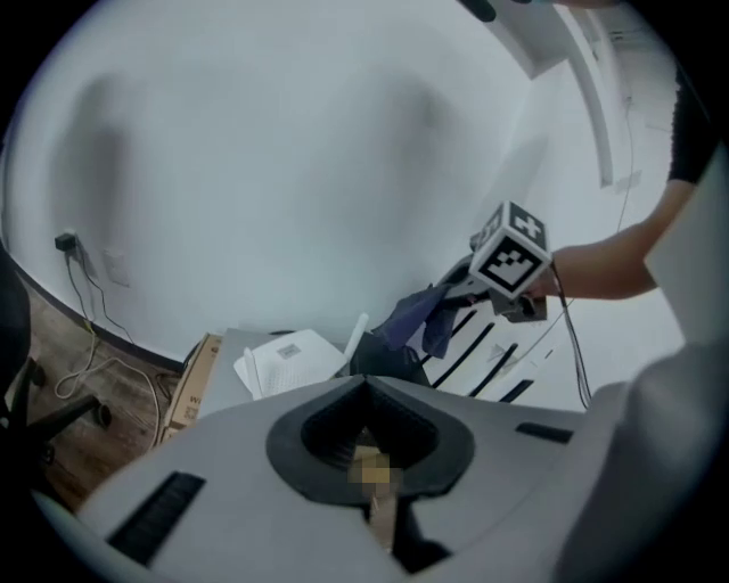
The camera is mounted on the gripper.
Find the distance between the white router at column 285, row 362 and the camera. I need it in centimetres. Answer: 25.7 cm
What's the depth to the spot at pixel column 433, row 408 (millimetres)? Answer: 64 mm
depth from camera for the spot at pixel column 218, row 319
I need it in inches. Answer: 13.8 in
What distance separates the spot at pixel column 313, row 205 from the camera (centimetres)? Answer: 29.4 cm
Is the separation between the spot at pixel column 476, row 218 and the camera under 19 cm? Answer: nope
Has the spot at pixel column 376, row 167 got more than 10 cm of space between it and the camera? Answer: yep
